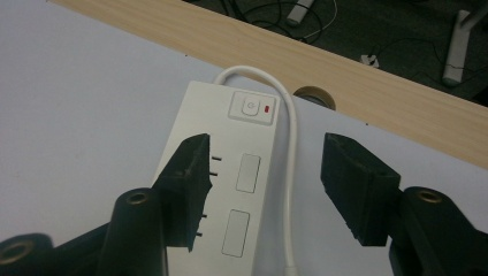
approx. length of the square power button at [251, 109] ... 3.8 cm.
